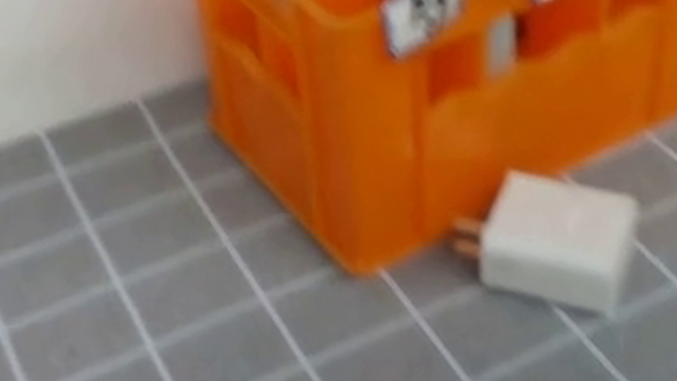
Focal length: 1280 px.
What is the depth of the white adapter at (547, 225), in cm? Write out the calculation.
Actual size ≈ 4.9 cm
Endpoints: (530, 296), (559, 178)
Apparent size = √((559 − 530)² + (296 − 178)²) = 122 px
Distance from the camera = focal length × actual size / apparent size = 1280 × 4.9 / 122 = 51.4 cm
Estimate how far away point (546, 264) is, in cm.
50.0
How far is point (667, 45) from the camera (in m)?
0.57
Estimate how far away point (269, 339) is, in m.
0.51
